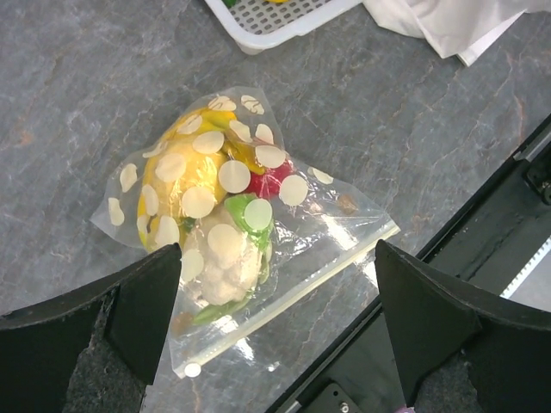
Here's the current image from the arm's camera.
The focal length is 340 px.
the spot at 407,100 or the spot at 71,281 nearer to camera
spot at 71,281
The zipper @ 293,297: more than 700 millimeters from the lens or not? Reply YES or NO.
NO
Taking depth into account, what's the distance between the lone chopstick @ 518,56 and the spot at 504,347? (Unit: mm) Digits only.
No lone chopstick in view
